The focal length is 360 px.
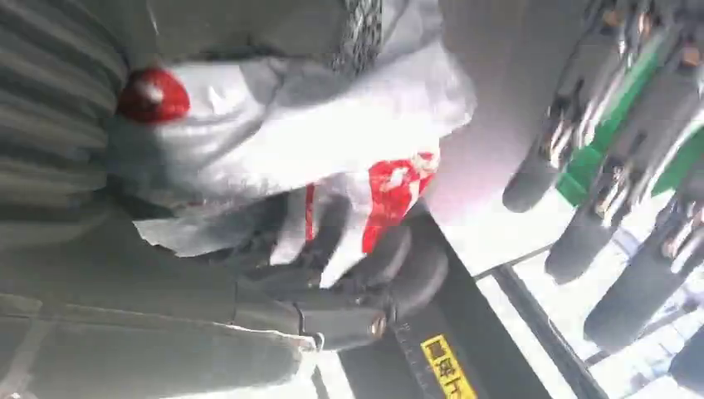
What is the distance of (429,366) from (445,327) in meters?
0.036

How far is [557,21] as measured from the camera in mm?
250

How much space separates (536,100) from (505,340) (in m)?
0.213

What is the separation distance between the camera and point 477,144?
0.338 m

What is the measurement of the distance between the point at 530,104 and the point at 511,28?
0.338 feet

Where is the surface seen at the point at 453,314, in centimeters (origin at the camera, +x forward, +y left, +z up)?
(31.5, -8.9, -9.9)

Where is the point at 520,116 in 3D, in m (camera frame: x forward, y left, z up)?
(0.332, -0.157, 0.079)

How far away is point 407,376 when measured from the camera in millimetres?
286

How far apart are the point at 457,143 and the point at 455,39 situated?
0.112 m

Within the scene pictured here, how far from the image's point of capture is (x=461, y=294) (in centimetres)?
32.4

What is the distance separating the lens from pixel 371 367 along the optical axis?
291 mm

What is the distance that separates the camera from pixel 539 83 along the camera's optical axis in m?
0.301

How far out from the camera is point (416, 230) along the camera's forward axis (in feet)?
1.197

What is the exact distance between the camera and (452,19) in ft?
0.696

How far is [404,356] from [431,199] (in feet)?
0.527

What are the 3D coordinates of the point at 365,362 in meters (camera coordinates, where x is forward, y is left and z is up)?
(0.293, -0.011, -0.131)

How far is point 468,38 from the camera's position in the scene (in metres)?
0.230
